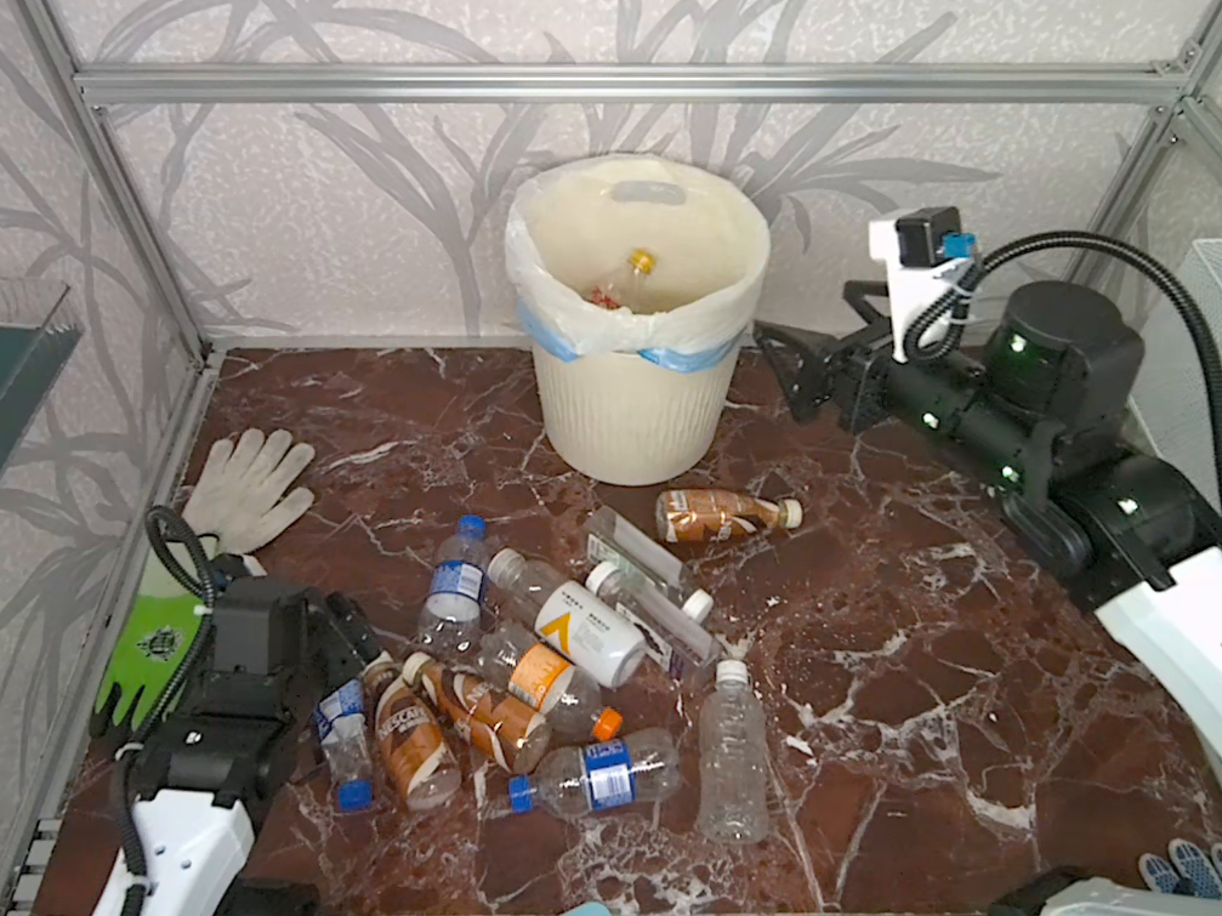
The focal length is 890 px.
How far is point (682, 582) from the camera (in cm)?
99.1
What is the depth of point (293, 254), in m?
1.171
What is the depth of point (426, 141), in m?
1.049
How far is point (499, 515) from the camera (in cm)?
106.2
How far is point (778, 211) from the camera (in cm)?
113.4
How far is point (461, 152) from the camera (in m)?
1.061
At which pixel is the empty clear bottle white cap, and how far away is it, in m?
(733, 715), 0.892 m
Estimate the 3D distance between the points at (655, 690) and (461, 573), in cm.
23.6
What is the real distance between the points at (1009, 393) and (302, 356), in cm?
97.1
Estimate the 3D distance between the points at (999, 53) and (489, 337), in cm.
72.2
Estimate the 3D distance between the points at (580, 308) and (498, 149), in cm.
31.3
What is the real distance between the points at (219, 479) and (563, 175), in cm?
55.3
